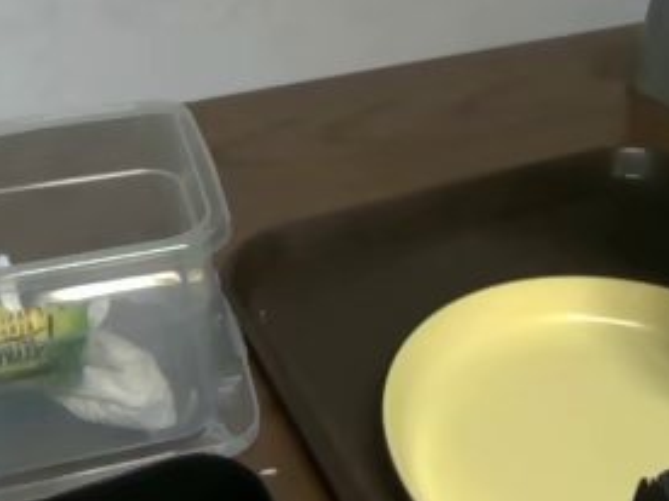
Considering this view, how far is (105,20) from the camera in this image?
1.830 ft

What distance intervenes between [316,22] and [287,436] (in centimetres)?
39.9

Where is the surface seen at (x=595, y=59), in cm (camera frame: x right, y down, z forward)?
(21.5, -16.0, 67.4)

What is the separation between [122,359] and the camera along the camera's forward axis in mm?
307

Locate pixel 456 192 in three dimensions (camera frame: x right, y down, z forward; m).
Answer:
(0.069, -0.034, 0.464)

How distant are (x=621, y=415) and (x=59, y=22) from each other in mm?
444

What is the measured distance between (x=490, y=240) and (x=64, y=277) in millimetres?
233

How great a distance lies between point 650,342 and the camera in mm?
363

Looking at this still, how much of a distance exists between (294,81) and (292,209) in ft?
0.661

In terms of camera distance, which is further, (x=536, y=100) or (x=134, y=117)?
(x=536, y=100)

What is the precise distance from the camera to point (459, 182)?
46.7 cm

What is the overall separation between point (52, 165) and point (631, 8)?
0.584 meters

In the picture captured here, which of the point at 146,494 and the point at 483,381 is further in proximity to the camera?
the point at 483,381

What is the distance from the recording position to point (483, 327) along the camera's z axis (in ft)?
1.224

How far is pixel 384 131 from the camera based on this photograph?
22.17 inches

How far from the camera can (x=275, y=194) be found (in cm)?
49.1

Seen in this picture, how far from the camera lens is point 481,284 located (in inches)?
15.98

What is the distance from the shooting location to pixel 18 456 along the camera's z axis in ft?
0.977

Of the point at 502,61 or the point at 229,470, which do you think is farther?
the point at 502,61

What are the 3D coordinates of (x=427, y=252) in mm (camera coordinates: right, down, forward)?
(48, 1, 428)

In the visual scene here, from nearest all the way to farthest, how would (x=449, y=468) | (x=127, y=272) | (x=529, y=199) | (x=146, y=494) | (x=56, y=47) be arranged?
(x=146, y=494), (x=127, y=272), (x=449, y=468), (x=529, y=199), (x=56, y=47)

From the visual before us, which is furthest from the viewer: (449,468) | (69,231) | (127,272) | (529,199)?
(529,199)

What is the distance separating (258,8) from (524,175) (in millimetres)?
253
